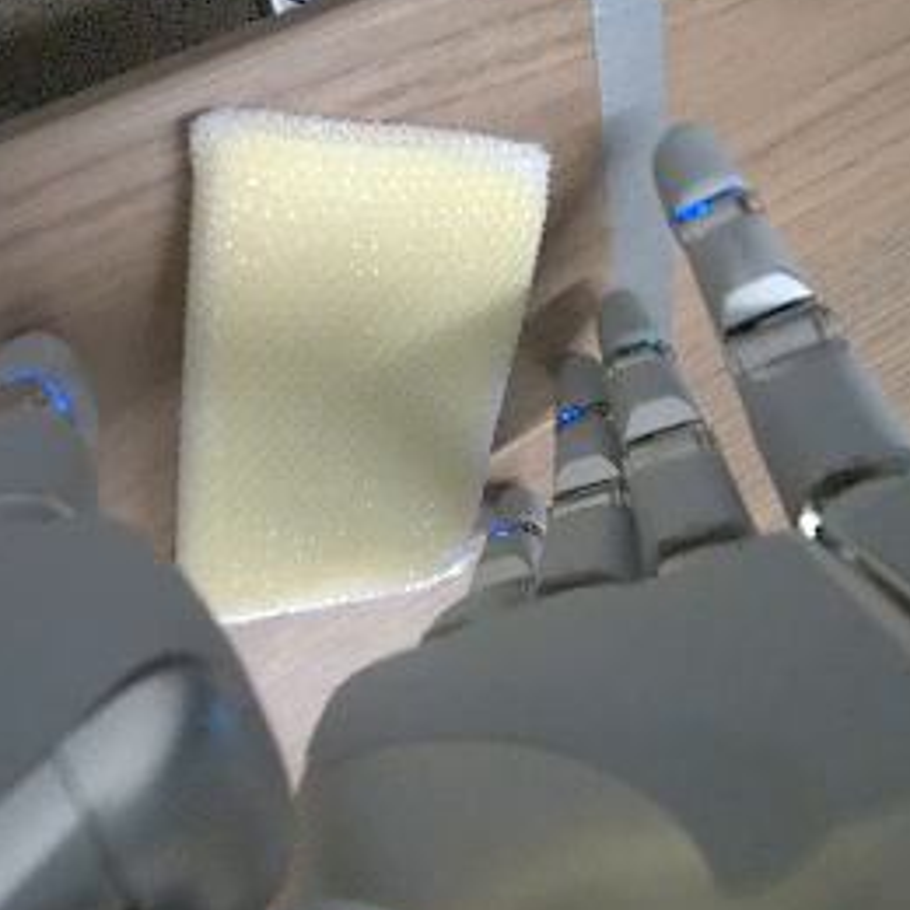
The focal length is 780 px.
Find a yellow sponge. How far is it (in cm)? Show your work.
Position in the image: (365, 225)
Opposite edges: (353, 598), (372, 122)
Span in pixels = √((372 − 353)² + (598 − 122)²) = 476 px
Physical span ≈ 10.3 cm
Depth = focal length × physical span / span in pixels = 780 × 10.3 / 476 = 16.9 cm
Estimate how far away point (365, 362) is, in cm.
16.7
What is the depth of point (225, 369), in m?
0.157
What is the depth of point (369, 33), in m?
0.154
